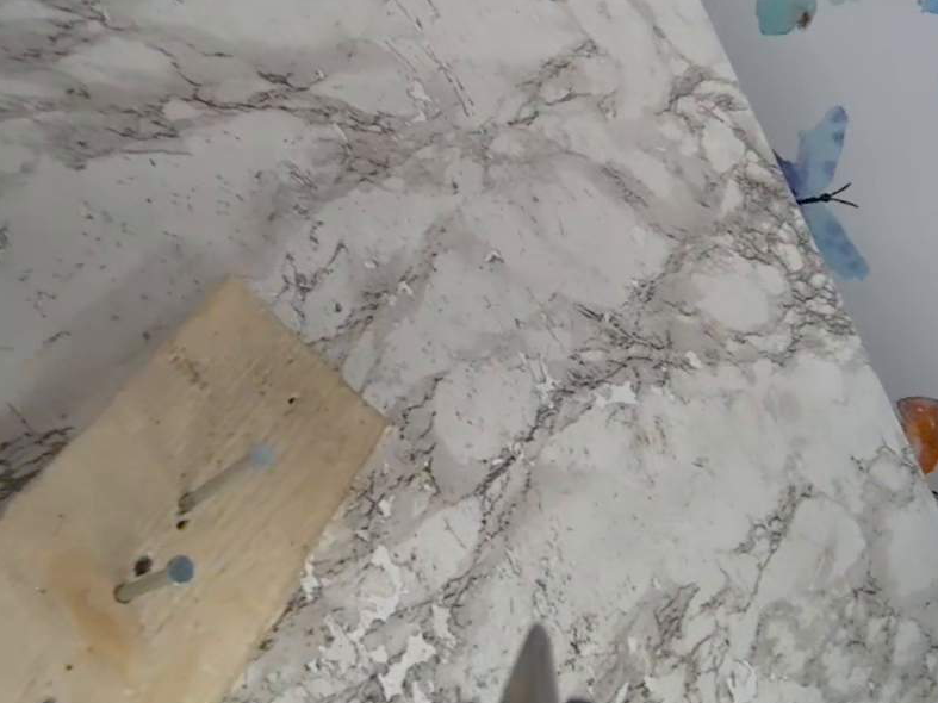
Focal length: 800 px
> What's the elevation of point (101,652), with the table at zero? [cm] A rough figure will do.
Measured up from the table, point (101,652) is at 4 cm.
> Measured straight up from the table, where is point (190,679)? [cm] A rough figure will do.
Point (190,679) is 4 cm above the table.
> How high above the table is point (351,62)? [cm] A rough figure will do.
Point (351,62) is 0 cm above the table.
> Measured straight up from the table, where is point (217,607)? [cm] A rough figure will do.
Measured up from the table, point (217,607) is at 4 cm.
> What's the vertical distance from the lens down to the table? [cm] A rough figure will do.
The camera is 30 cm above the table.
